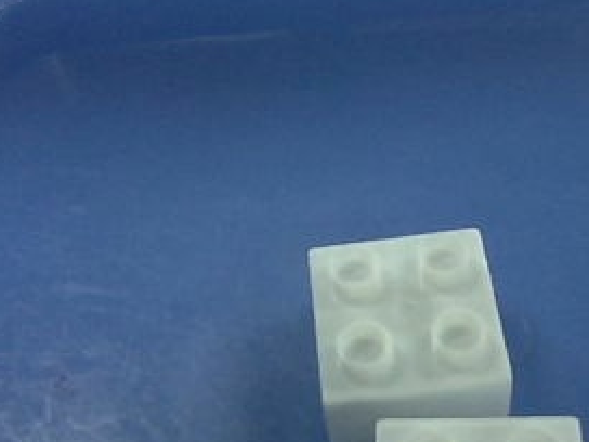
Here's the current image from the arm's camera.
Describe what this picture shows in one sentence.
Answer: A white toy building block sits on a blue surface, with part of another white block visible at the bottom edge.
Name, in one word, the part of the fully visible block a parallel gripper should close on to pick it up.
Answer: Sides
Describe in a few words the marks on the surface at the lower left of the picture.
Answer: Faint, pale scuffs and scratches
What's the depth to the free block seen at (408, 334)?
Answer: About 17cm
